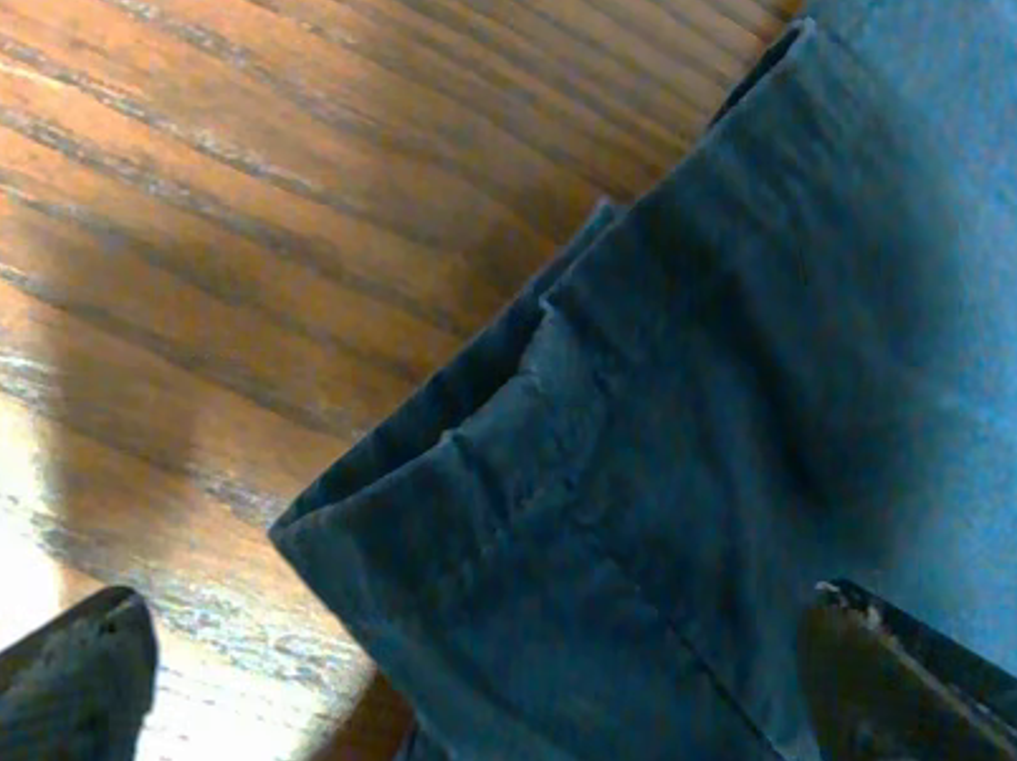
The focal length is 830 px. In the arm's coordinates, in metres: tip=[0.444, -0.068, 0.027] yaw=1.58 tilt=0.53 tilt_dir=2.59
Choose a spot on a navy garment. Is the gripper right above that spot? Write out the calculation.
Navy garment: pixel (891, 365)
Spot straight below the gripper: (419, 563)
Offset right in the image ≈ 0.084 m
Offset up in the image ≈ 0.028 m
Image right, in the arm's axes = (cos(yaw), sin(yaw)) = (cos(1.58), sin(1.58)) = (-0.009, 1.000)
Image up, in the arm's axes = (-sin(yaw), cos(yaw)) = (-1.000, -0.009)
Move = offset right · image right + offset up · image up = 0.084 · (-0.009, 1.000) + 0.028 · (-1.000, -0.009) = (-0.029, 0.084) m
New position = tip + move = (0.444, -0.068) + (-0.029, 0.084) = (0.415, 0.016) m
Distance to move = √((-0.029)² + 0.084²) = 0.089 m
Lined up (within 0.02 m)? 0.089 ≥ 0.02, so no
